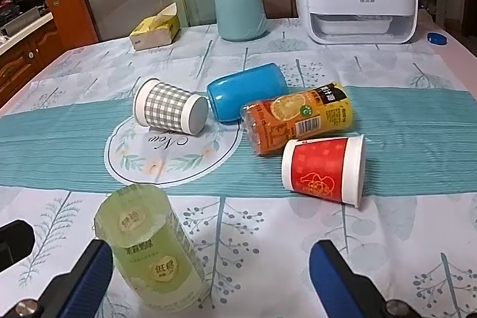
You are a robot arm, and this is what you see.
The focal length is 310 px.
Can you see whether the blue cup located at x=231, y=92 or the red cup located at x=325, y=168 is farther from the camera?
Between the red cup located at x=325, y=168 and the blue cup located at x=231, y=92, the one that lies farther from the camera is the blue cup.

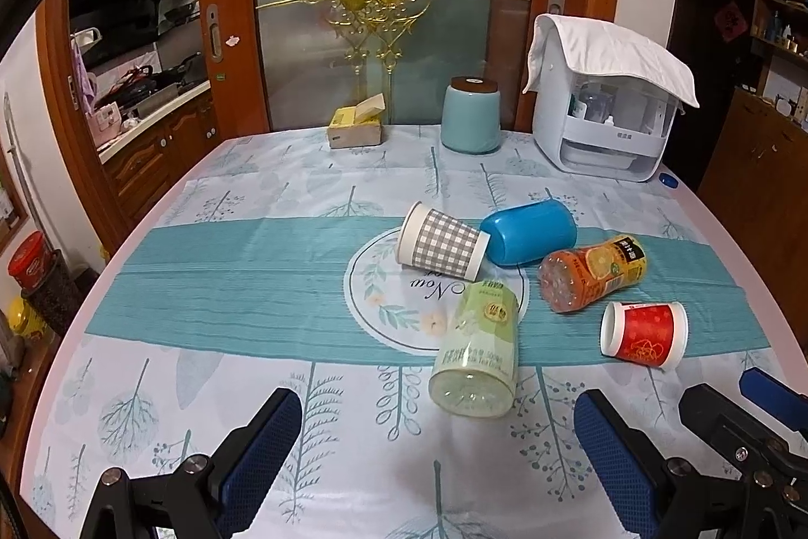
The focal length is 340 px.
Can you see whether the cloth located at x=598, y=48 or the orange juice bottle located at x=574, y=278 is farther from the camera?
Between the orange juice bottle located at x=574, y=278 and the cloth located at x=598, y=48, the one that lies farther from the camera is the cloth.

